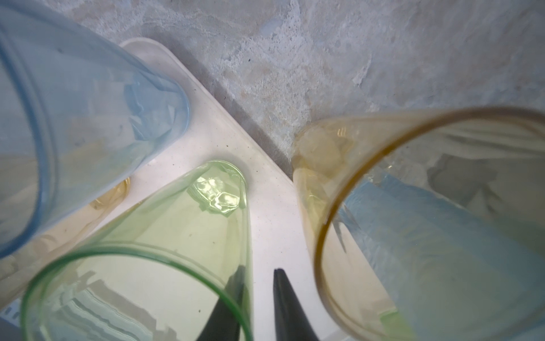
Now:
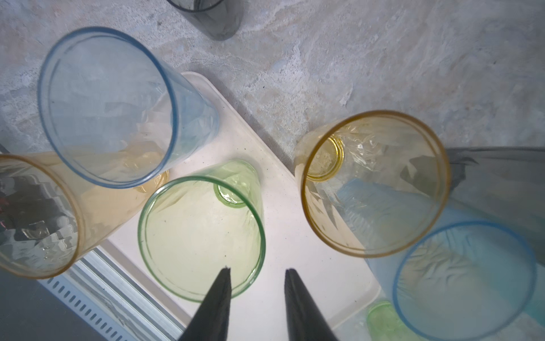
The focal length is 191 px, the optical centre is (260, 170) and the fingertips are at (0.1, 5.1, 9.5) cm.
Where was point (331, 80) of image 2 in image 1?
[342, 50]
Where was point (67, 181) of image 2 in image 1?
out of view
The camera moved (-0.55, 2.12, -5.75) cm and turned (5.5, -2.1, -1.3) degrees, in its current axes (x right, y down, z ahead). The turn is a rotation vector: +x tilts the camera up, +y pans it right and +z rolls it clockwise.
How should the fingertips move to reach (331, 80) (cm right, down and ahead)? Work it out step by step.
Same point in image 1: (342, 50)
Lens distortion: small
Corrected for the turn = (342, 50) rotated by (-5.5, 2.1, 1.3) degrees = (348, 74)
Disparity in x = 348 - 331 = 17 px
Pixels from centre = 348 - 260 = 88 px
Depth = (focal length · move right - pixels from centre · move ahead) / disparity = (191 · (-0.55) - 88 · (-5.75)) / 17 = (-105.05 - (-506)) / 17 = 400.95 / 17 = 23.6 cm
Right of the camera ≈ 8.8 cm
Down from the camera ≈ -10.4 cm
From the fingertips = (right, down, depth) - fingertips = (8.8, -10.4, 23.6) - (0.1, 5.1, 9.5) = (8.7, -15.5, 14.1) cm
Would the fingertips close on that exact spot? no
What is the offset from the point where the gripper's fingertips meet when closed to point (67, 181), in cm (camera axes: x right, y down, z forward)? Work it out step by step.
Same point in image 1: out of view, so can't triangulate
Estimated depth ≈ 12.6 cm
Right of the camera = (x - centre x) · depth / focal length = (67 - 260) · 12.6 / 191 = -12.7 cm
Down from the camera = (y - centre y) · depth / focal length = (181 - 170) · 12.6 / 191 = 0.7 cm
From the fingertips = (right, down, depth) - fingertips = (-12.7, 0.7, 12.6) - (0.1, 5.1, 9.5) = (-12.8, -4.4, 3.1) cm
Would the fingertips close on that exact spot? no
